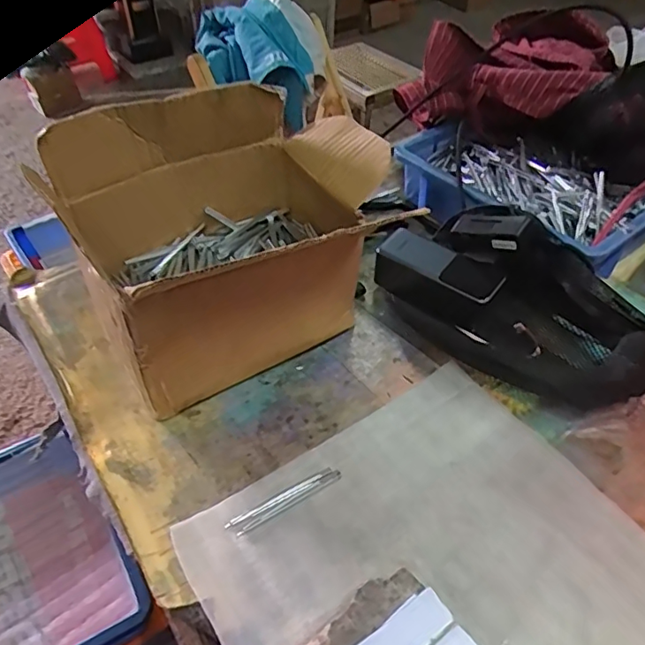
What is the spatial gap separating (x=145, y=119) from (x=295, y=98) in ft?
1.99

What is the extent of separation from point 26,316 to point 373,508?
406 millimetres

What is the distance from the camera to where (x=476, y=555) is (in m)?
0.41

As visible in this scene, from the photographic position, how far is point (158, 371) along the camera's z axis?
439mm

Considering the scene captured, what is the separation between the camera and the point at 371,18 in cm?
202.8

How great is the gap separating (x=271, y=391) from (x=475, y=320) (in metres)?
0.22

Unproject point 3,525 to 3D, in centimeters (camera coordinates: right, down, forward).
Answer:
(-39.3, 24.9, 67.1)

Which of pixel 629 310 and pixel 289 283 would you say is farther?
pixel 629 310

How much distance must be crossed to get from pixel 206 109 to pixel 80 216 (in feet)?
0.48

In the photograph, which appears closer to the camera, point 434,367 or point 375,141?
point 375,141

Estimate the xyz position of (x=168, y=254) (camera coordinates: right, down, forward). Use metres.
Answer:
(-0.145, -0.064, 0.514)

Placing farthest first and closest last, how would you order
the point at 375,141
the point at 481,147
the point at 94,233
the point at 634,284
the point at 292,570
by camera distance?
the point at 481,147, the point at 634,284, the point at 94,233, the point at 375,141, the point at 292,570

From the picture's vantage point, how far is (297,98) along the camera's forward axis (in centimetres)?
98.3

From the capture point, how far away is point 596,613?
0.38 metres

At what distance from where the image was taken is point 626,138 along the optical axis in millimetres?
632

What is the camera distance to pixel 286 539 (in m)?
0.41

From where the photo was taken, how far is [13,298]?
58.7 centimetres

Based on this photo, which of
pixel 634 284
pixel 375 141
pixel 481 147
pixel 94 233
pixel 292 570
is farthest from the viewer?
pixel 481 147

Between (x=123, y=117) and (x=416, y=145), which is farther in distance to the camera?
(x=416, y=145)

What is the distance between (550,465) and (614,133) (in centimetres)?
40.2

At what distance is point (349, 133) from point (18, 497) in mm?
613

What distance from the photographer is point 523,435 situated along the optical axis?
1.552 ft

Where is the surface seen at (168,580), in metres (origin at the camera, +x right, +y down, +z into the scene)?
(-0.111, 0.185, 0.393)
